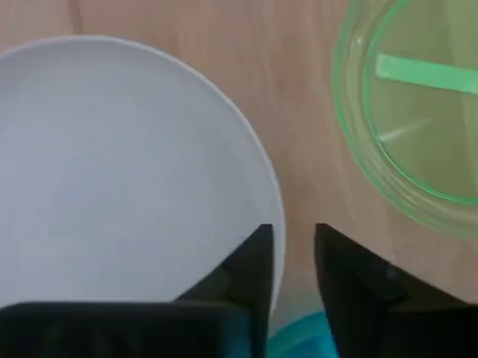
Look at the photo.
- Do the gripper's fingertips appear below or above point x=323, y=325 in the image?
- Above.
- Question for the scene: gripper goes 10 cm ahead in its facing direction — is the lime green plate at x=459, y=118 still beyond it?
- No.
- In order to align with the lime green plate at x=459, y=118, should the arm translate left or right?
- Right.
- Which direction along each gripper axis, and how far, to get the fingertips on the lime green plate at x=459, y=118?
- 9.0 cm to the right; 2.8 cm up; 6.8 cm forward.
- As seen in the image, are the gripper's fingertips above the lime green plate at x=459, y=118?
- No.
